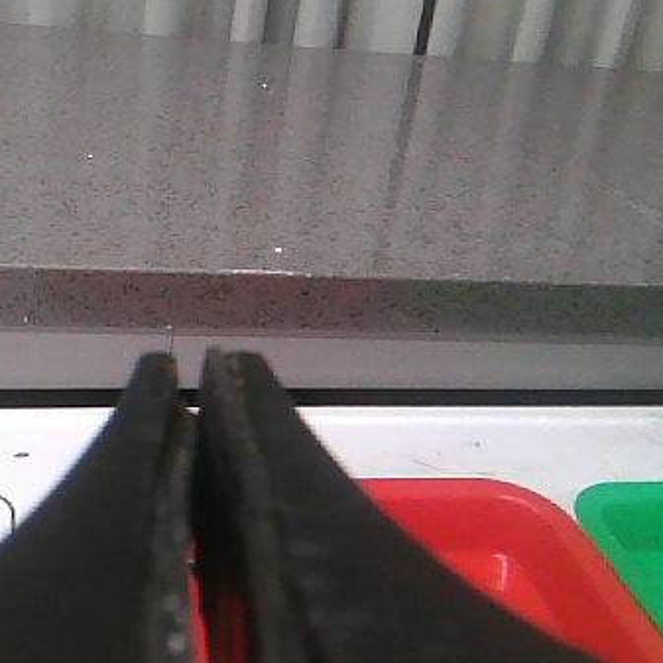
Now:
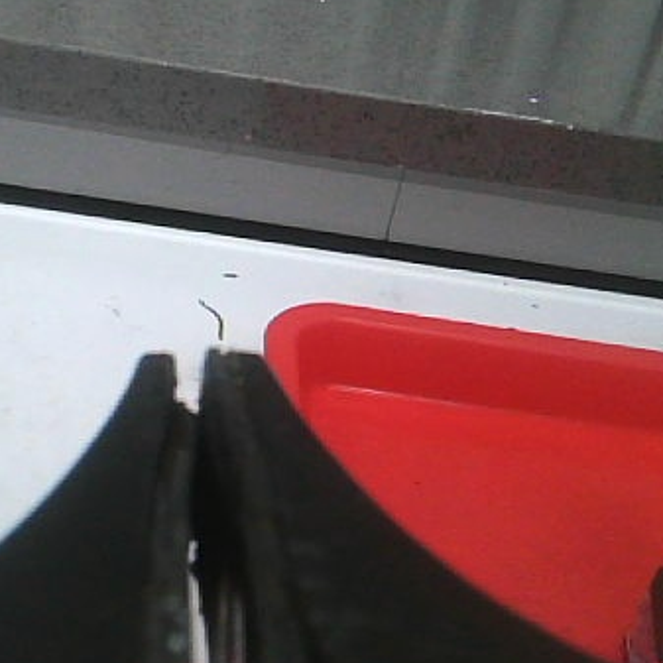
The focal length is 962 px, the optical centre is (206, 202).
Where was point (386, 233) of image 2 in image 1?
hidden
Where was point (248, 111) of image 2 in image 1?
[22, 296]
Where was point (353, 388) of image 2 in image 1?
hidden
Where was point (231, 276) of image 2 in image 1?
[22, 456]
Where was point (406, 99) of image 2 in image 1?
[165, 268]
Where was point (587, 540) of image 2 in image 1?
out of view
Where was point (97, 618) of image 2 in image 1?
on the gripper
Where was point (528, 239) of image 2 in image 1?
[290, 371]
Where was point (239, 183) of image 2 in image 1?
[22, 359]
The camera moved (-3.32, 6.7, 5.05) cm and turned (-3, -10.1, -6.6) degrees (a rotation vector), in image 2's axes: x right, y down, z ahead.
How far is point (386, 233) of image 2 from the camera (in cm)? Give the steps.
In image 1: hidden, so can't triangulate
Depth ≈ 55.8 cm
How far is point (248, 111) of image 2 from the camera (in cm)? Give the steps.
In image 1: (22, 296)
Lens distortion: small
Without the rotation = (22, 296) rotated by (3, 10.1, 6.6) degrees = (187, 232)
Shift in y = 232 − 111 = 121 px
Pixels from centre = 232 − 202 = 30 px
Depth = (focal length × move down − pixels from centre × move ahead) ÷ shift = (962 × 6.7 − 30 × 5.05) ÷ 121 = (6445.4 − 151.5) ÷ 121 = 6293.9 ÷ 121 = 52.0 cm
